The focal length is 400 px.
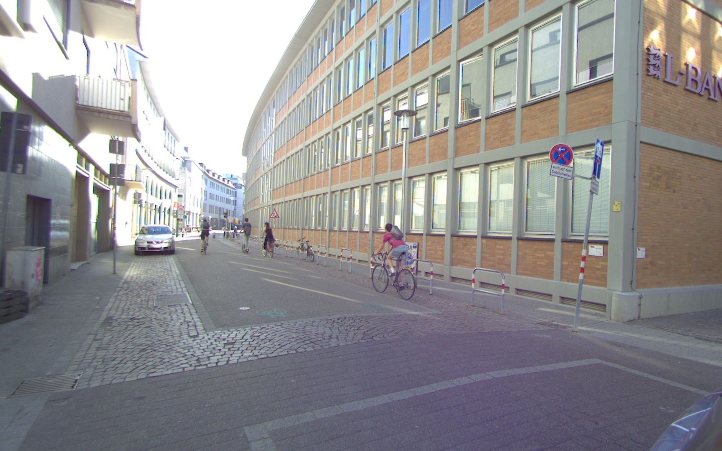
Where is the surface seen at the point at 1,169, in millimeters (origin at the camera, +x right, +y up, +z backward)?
(-5317, 805, -5954)

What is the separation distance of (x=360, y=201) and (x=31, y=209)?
459 inches

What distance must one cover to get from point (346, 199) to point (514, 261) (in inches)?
429

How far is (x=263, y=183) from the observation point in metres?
40.1

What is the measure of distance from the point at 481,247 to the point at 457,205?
5.55 ft

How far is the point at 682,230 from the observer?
8787 millimetres

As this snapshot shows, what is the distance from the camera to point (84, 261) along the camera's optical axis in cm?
1401

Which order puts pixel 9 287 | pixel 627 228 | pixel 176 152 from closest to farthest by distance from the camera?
pixel 9 287 < pixel 627 228 < pixel 176 152

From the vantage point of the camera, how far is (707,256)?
9324 mm

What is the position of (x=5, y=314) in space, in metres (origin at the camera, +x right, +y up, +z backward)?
(-5.28, -1.27, -5.98)

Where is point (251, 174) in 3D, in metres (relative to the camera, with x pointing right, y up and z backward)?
(-14.20, 6.30, -51.97)

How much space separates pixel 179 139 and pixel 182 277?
6561cm

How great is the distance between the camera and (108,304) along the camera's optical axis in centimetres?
766

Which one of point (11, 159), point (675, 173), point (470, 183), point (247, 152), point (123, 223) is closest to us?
point (11, 159)

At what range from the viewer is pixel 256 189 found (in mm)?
46016

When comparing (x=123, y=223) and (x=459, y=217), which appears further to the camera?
(x=123, y=223)

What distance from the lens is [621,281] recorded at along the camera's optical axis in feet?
25.5

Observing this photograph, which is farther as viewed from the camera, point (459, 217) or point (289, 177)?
point (289, 177)

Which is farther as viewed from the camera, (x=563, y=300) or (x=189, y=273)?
(x=189, y=273)

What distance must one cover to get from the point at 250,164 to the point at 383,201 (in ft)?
137

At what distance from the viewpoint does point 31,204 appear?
9113mm

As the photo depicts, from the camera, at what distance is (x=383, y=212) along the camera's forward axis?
1659 centimetres

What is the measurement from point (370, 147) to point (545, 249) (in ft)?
33.4
